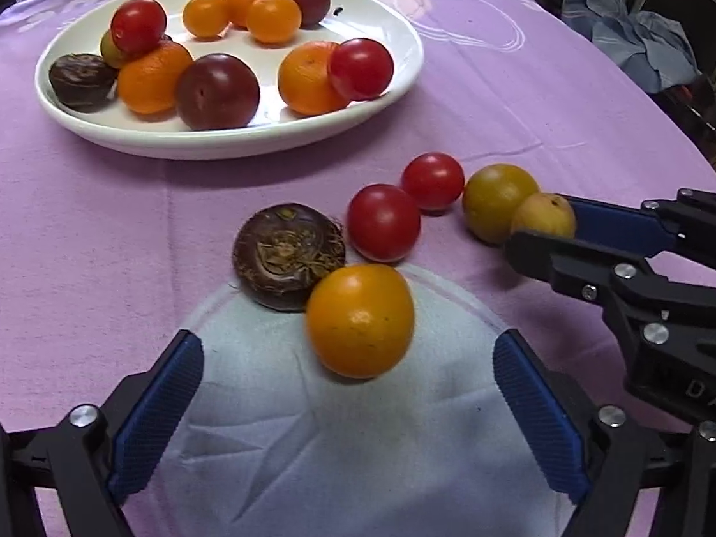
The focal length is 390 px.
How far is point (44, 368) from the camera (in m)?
0.11
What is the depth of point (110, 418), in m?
0.07
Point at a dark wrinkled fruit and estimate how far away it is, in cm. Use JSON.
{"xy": [82, 79], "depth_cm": 16.7}
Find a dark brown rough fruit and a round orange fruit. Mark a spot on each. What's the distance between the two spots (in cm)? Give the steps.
Dark brown rough fruit: pixel (287, 249), depth ~ 13.7 cm
Round orange fruit: pixel (361, 318), depth ~ 11.2 cm
Gap in the image plane ~ 3.1 cm
Depth gap = 13.7 - 11.2 = 2.5 cm
Straight-line distance = sqrt(gap in the image plane**2 + depth gap**2) = sqrt(3.1**2 + 2.5**2) = 4.0 cm
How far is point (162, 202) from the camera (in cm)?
16.5
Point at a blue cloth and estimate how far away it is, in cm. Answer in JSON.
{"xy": [645, 44], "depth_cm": 74.9}
